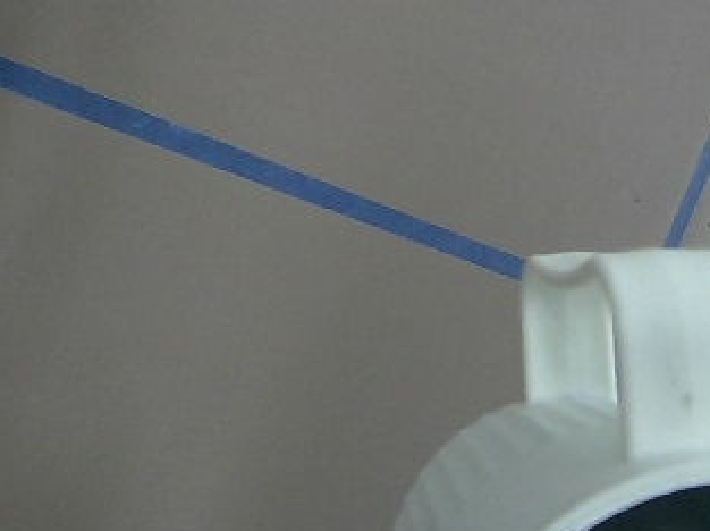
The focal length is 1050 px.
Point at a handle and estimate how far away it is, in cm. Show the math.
Location: (645, 332)
Endpoints: (634, 254), (645, 457)
Size in the image = √((645 − 634)² + (457 − 254)²) = 203 px
Real size ≈ 3.1 cm
Depth = focal length × real size ÷ size in the image = 1050 × 3.1 ÷ 203 = 16.0 cm
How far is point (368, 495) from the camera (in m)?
0.464
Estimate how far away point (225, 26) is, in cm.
38.7
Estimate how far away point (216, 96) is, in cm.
39.1
